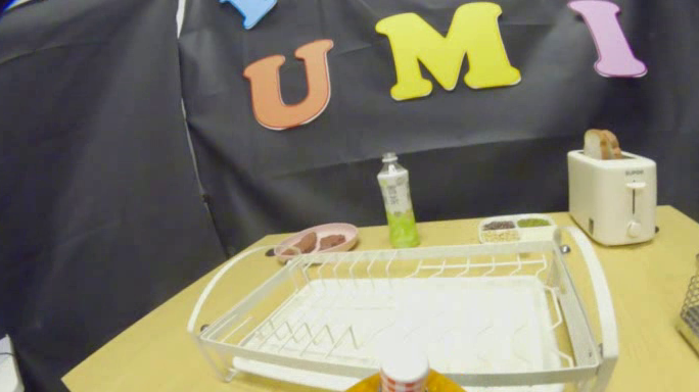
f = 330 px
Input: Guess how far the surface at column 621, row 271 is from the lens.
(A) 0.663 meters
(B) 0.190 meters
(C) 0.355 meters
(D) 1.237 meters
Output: (C)
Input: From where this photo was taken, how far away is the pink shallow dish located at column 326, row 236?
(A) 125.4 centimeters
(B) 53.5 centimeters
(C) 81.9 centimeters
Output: (C)
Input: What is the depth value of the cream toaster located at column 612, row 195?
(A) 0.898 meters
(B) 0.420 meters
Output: (B)
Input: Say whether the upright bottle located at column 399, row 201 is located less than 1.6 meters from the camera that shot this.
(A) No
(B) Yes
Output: (B)
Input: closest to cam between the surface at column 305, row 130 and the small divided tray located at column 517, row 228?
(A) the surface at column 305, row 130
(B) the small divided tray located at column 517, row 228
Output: (B)
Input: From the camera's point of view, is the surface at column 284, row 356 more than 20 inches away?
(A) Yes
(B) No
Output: (B)
